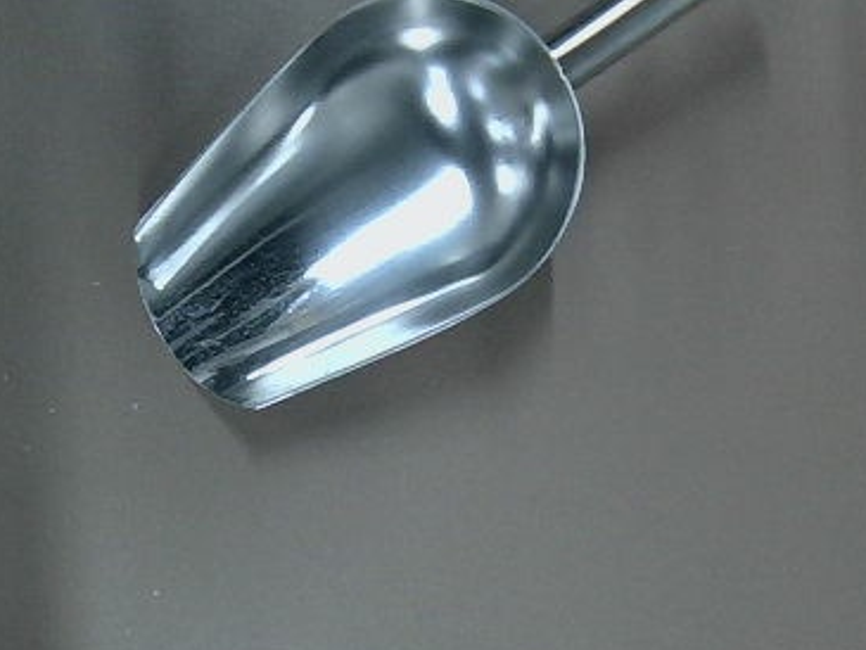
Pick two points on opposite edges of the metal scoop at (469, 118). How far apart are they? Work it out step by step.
Actual span ≈ 8.8 cm
Opposite edges: (359, 8), (569, 218)
Span in pixels = √((569 - 359)² + (218 - 8)²) = 297 px
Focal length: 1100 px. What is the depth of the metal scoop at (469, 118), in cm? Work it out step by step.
Distance from the camera = focal length × actual span / span in pixels = 1100 × 8.8 / 297 = 32.6 cm
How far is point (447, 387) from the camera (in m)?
0.368
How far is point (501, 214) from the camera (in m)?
0.340
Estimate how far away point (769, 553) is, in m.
0.377
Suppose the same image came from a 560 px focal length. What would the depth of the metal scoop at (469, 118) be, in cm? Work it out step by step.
Distance from the camera = focal length × actual span / span in pixels = 560 × 8.8 / 297 = 16.6 cm
